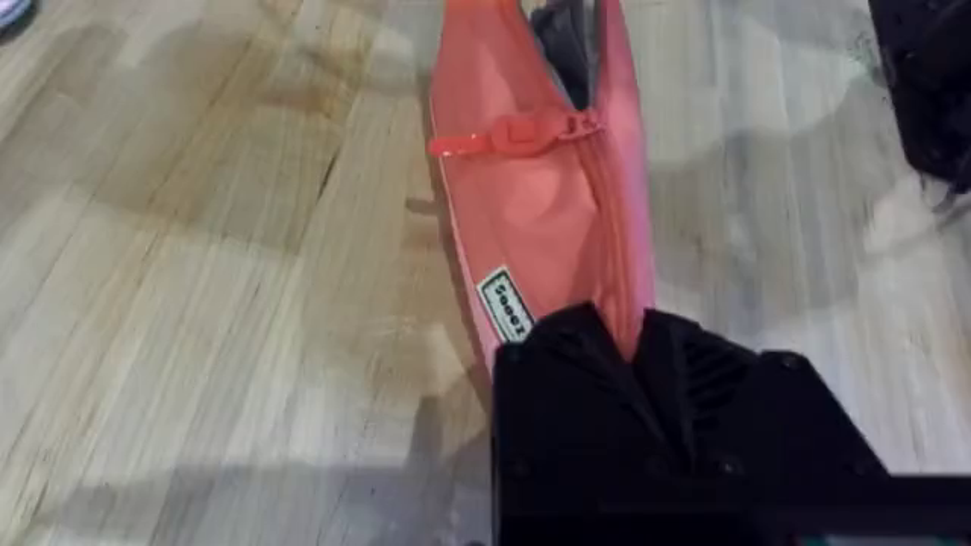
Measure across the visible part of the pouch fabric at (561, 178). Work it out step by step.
Physical size: about 8.3 cm
Endpoints: (443, 187), (646, 172)
Size in pixels = sqrt((646 - 443)^2 + (187 - 172)^2) = 204 px
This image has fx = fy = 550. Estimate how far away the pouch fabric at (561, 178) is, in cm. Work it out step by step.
Distance = focal length * physical size / size in pixels = 550 * 8.3 / 204 = 22.4 cm
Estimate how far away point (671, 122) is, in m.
0.359
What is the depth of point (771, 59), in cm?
41.4
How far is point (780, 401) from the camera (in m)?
0.126
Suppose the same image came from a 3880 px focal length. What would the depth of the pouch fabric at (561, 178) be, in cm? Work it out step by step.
Distance = focal length * physical size / size in pixels = 3880 * 8.3 / 204 = 157.9 cm
